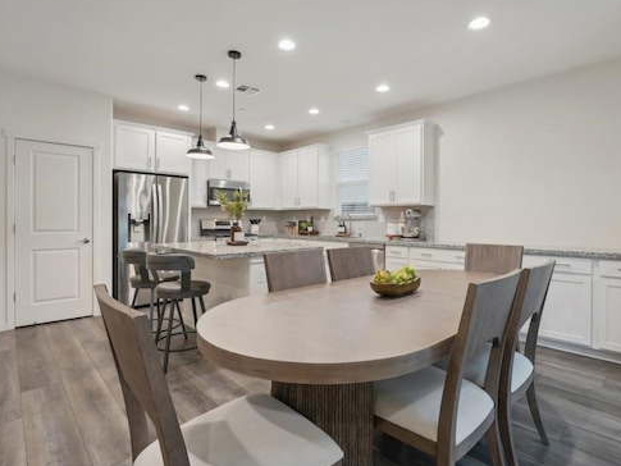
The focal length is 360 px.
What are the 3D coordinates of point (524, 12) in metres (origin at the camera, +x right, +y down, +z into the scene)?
(1.50, -1.55, 2.33)

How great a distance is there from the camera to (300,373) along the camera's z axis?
929 millimetres

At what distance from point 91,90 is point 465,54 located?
3992 millimetres

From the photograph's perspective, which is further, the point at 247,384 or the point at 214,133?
the point at 214,133

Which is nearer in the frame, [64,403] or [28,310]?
[64,403]

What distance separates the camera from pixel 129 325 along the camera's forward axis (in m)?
0.82

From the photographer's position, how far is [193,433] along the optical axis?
1.10m

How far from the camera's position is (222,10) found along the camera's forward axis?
98.6 inches

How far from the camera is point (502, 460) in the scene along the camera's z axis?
1.35 meters

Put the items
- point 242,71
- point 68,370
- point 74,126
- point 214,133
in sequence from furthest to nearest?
point 214,133 → point 74,126 → point 242,71 → point 68,370

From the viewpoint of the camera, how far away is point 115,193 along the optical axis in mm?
4528

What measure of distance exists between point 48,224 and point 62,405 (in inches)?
98.1

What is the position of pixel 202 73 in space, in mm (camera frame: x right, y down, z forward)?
(-1048, -1588, 3592)

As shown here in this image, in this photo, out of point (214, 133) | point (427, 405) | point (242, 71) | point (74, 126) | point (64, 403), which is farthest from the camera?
point (214, 133)

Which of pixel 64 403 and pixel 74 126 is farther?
pixel 74 126

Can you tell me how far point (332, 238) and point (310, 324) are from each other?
156 inches

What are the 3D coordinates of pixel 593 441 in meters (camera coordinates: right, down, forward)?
(1.47, 1.08, 1.76)

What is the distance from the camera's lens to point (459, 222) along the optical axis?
416cm

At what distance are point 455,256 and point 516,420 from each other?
5.93 feet

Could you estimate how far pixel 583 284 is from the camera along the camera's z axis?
275 cm

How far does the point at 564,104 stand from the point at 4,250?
5.78 meters

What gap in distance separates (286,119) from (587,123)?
143 inches

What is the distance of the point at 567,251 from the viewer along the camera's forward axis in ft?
9.18
